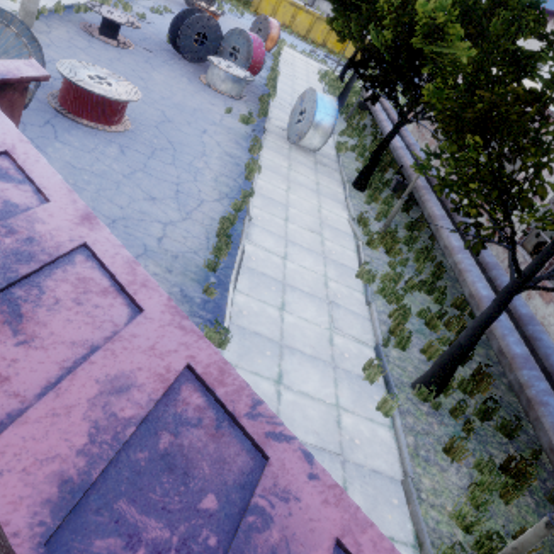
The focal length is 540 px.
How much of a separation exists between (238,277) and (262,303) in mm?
739

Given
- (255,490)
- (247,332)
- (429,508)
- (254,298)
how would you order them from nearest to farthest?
(255,490) < (429,508) < (247,332) < (254,298)

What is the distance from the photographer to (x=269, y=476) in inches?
106

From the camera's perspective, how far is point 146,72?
18.6m

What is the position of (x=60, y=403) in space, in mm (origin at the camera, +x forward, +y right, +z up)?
(2469, -977, -560)

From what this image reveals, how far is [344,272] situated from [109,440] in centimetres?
1052

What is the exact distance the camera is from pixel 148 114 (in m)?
15.3

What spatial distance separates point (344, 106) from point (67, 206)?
86.0ft

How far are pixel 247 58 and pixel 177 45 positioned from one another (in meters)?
3.00

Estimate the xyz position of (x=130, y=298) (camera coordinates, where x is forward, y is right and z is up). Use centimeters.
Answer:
(332, -90, -12)

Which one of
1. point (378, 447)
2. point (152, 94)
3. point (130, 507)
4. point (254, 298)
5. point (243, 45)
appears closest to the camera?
point (130, 507)

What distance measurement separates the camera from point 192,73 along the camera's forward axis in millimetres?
21318

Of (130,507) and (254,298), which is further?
(254,298)

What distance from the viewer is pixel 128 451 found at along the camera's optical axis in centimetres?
248

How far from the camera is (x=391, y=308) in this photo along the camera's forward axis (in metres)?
12.3

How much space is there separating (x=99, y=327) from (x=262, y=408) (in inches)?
39.7

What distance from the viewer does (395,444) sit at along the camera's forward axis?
8.53 metres

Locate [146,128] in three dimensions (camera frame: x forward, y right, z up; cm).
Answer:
(1439, -352, 405)

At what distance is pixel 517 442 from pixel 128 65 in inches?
639

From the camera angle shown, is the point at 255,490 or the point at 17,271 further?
the point at 17,271

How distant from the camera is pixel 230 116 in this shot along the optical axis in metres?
18.8

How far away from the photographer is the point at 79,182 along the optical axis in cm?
1049

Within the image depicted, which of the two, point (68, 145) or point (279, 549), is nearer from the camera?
point (279, 549)
